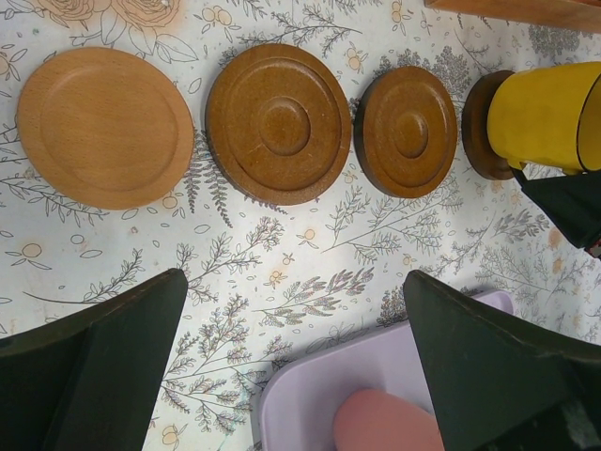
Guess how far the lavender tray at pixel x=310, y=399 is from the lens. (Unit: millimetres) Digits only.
296
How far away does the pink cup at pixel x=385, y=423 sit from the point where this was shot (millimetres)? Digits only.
270
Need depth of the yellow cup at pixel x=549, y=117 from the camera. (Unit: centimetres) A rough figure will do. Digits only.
29
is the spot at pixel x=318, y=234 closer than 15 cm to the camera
No.
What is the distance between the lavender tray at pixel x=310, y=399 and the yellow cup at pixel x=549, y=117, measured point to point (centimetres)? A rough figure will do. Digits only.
30
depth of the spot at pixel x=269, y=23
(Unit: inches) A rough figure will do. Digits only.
10
